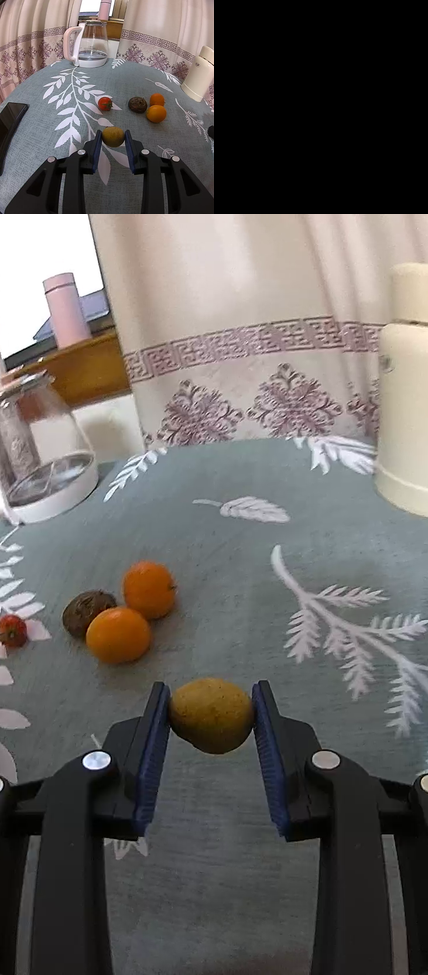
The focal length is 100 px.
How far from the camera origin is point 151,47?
451 millimetres

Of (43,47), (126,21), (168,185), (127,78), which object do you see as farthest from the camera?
(43,47)

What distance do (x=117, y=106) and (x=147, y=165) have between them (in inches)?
6.29

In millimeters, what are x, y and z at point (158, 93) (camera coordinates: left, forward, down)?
(-118, 213, -31)

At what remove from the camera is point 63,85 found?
0.796 ft

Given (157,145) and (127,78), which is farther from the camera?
(127,78)

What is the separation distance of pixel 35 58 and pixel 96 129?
664mm

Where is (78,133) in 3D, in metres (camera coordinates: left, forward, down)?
(0.045, 0.153, 0.041)

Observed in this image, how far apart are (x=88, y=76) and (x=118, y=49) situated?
0.984ft

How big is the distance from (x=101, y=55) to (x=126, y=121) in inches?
11.71

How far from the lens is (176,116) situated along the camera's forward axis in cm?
21.2

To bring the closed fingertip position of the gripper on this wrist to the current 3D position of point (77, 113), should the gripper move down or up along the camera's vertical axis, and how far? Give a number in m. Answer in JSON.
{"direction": "up", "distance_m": 0.024}

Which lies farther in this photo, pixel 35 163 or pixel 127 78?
pixel 127 78

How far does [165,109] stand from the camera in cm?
18.0

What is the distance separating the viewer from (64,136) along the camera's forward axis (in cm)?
14.3

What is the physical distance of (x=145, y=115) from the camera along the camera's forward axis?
0.672ft

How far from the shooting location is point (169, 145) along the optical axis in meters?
0.15

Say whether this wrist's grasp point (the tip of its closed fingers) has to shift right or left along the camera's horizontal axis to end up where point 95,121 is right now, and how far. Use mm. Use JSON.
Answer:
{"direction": "left", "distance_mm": 28}

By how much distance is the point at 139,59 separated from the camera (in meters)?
0.51

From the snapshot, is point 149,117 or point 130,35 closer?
point 149,117

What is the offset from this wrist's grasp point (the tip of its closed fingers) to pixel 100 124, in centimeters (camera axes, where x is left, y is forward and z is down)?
(1.9, 4.3, -0.5)

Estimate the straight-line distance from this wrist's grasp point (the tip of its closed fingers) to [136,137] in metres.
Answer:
0.05

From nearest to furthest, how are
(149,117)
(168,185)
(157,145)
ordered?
(168,185) < (157,145) < (149,117)

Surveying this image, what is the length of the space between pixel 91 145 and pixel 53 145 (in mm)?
78

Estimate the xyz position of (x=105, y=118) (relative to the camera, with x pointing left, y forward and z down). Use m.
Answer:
(0.002, 0.184, 0.022)

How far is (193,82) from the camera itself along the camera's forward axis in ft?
0.97

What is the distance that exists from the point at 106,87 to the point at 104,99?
0.08m
